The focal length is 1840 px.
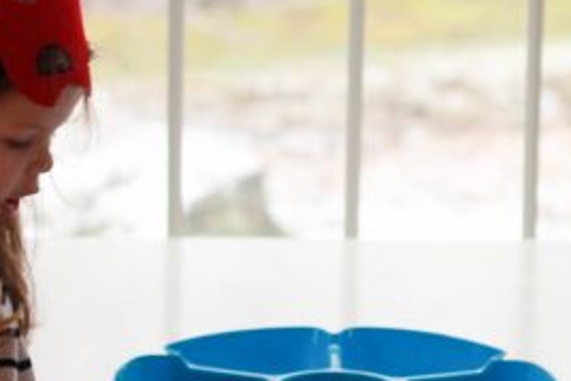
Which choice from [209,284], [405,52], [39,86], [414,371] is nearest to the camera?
[39,86]

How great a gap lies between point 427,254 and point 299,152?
0.73 m

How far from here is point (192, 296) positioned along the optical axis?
2267 mm

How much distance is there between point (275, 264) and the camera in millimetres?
2469

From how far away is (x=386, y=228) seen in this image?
3.28m

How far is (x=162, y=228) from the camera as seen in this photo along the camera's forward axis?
3.23m

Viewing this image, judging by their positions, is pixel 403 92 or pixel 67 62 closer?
pixel 67 62

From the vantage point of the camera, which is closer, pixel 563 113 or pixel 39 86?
pixel 39 86

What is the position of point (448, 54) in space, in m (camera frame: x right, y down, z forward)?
(0.28, -0.24, 3.20)

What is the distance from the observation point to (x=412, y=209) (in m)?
3.30

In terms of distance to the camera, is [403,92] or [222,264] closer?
[222,264]

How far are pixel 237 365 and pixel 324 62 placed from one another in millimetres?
1326

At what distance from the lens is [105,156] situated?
127 inches

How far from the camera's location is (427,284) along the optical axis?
7.75ft

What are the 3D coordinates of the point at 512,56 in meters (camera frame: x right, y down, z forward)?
(0.39, -0.23, 3.17)

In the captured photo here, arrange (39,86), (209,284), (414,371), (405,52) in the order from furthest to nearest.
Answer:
(405,52) → (209,284) → (414,371) → (39,86)

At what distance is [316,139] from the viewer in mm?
3234

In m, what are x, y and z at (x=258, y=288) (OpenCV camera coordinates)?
(-0.03, 0.12, 2.33)

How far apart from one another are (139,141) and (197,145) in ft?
0.32

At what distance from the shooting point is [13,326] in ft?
5.40

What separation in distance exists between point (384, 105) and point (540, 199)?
321 mm

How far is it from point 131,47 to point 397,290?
39.2 inches

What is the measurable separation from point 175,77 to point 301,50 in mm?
229
